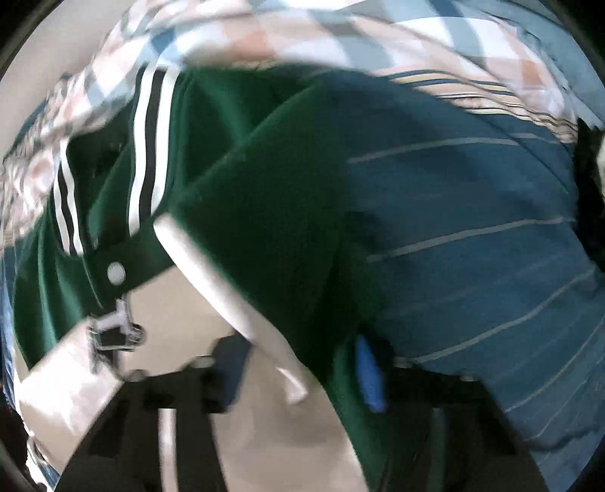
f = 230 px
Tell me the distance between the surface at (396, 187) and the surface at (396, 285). 5.6cm
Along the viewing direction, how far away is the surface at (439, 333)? 11.5cm
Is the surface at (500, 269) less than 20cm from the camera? Yep
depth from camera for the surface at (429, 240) 12.0cm
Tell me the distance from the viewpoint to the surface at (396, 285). 12.1cm
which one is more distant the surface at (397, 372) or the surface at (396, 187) The surface at (396, 187)
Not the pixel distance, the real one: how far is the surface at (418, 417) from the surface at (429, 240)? 10.0cm
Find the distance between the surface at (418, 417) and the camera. 4.7cm
